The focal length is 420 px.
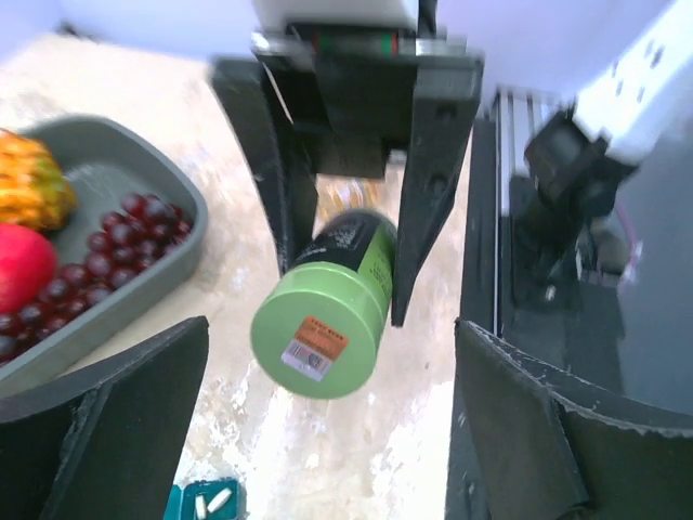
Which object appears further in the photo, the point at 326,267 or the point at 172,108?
the point at 172,108

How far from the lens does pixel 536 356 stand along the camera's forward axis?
0.395m

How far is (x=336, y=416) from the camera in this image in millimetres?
355

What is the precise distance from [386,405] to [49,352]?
26.8 cm

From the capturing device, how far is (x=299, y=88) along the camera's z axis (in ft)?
0.583

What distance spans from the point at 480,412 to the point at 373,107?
4.81 inches

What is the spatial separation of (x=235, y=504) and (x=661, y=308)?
0.444m

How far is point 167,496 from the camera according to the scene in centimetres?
11.5

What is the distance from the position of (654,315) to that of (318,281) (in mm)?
423

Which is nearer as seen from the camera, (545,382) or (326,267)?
(545,382)

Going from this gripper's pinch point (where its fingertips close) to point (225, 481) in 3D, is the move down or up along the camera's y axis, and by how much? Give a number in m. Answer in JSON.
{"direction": "down", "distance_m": 0.139}

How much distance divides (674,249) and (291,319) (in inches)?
20.20

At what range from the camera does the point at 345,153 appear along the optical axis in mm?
212

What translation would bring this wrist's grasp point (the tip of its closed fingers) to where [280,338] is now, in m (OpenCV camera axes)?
(-0.019, 0.004, 0.010)

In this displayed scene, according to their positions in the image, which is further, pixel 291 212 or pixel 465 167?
pixel 465 167

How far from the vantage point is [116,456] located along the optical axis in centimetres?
8.9

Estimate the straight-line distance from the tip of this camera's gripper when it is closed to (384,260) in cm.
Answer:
6.0

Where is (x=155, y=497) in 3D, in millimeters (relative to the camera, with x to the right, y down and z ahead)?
(-51, 60, 107)

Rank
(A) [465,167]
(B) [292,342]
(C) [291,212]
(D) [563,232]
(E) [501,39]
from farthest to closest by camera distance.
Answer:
(E) [501,39] → (A) [465,167] → (D) [563,232] → (C) [291,212] → (B) [292,342]

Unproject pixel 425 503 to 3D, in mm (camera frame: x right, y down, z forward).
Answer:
(55, 184, 322)

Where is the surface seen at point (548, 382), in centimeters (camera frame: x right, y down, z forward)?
(4.2, 2.6, 9.1)

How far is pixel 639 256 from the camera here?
1.550 feet

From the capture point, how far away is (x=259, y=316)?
0.157m

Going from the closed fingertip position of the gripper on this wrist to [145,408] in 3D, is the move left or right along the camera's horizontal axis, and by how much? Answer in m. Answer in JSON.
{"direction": "left", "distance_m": 0.042}

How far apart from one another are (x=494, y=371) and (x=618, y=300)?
40.6 centimetres

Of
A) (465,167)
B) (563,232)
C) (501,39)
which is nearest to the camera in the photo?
(563,232)

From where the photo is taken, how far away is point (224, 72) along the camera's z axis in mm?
153
